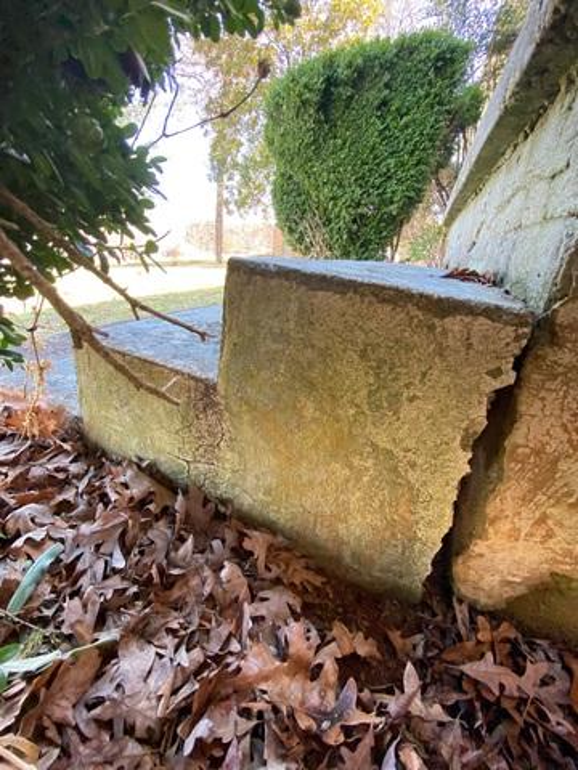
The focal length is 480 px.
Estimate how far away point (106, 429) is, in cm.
131.6
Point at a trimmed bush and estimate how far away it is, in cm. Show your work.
Location: (365, 140)
Edges: (289, 243), (443, 32)
Size in pixels = sqrt((443 - 289)^2 + (243 - 32)^2) = 261 px
Actual size: about 165.9 cm
Depth = focal length * actual size / size in pixels = 480 * 165.9 / 261 = 305.1 cm
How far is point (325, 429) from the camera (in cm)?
104.2
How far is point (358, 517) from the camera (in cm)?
106.0
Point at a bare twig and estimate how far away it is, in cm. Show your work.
Location: (206, 119)
Edges: (148, 145), (267, 74)
Size in pixels = sqrt((267 - 148)^2 + (145 - 74)^2) = 139 px
Actual size: about 27.1 cm
Depth = focal length * actual size / size in pixels = 480 * 27.1 / 139 = 93.6 cm
